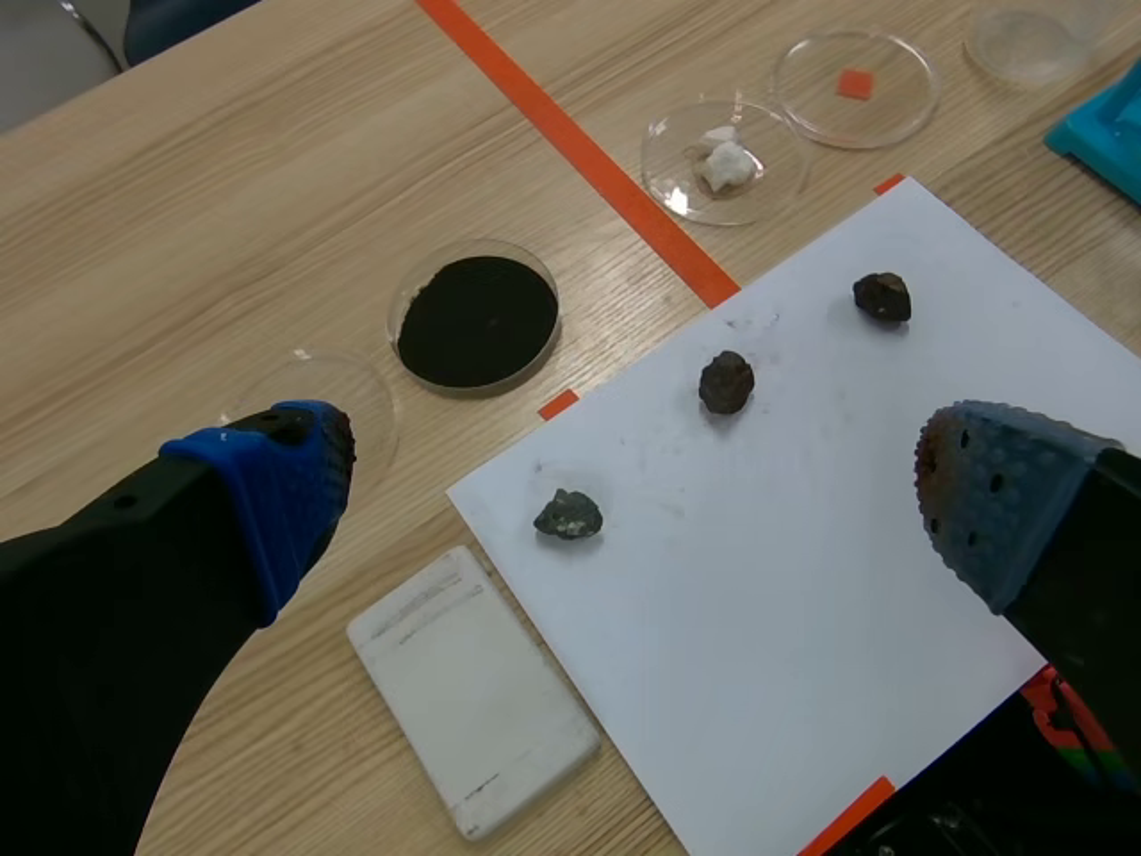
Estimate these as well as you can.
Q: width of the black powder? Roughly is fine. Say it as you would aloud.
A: eight centimetres
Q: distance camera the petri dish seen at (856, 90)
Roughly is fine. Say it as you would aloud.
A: forty centimetres
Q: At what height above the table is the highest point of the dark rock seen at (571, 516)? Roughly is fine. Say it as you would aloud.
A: two centimetres
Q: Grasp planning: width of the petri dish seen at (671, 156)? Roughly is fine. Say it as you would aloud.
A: nine centimetres
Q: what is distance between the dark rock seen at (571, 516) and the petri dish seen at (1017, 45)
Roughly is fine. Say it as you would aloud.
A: thirty-eight centimetres
